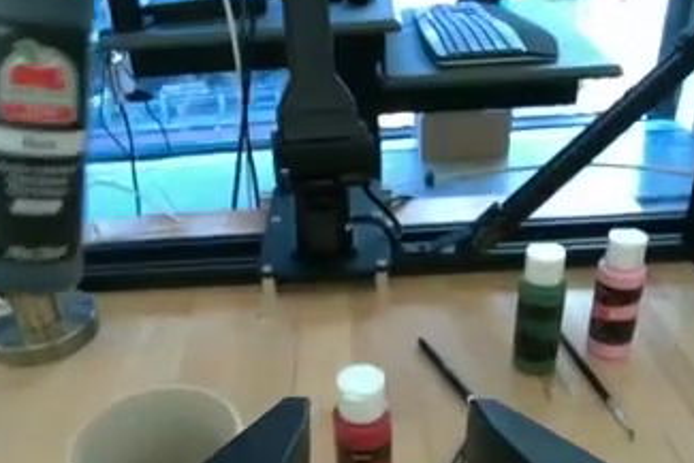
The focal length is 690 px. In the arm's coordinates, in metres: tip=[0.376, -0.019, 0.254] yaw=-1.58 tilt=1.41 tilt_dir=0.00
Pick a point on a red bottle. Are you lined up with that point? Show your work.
Red bottle: pixel (361, 440)
Going straight down, the gripper lands: below the picture
Gap right in the picture ≈ 0.001 m
Gap up in the picture ≈ 0.213 m
Picture right, in the arm's axes = (cos(yaw), sin(yaw)) = (cos(-1.58), sin(-1.58)) = (-0.009, -1.000)
Picture up, in the arm's axes = (-sin(yaw), cos(yaw)) = (1.000, -0.009)
Move = gap right × picture right + gap up × picture up = 0.001 × (-0.009, -1.000) + 0.213 × (1.000, -0.009) = (0.213, -0.003) m
New position = tip + move = (0.376, -0.019) + (0.213, -0.003) = (0.589, -0.022) m
Length of the move = √(0.213² + (-0.003)²) = 0.213 m
Lined up (within 0.02 m)? 0.213 ≥ 0.02, so no
